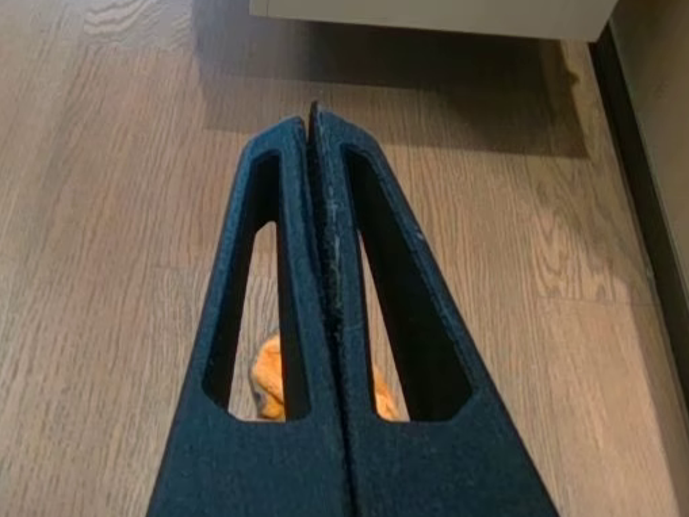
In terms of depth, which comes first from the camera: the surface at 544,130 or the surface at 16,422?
the surface at 16,422
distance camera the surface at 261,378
about 78.9 cm
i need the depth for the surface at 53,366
about 77.2 cm
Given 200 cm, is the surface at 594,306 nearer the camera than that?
yes
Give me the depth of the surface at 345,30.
about 108.2 cm
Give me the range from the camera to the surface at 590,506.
about 79.2 cm
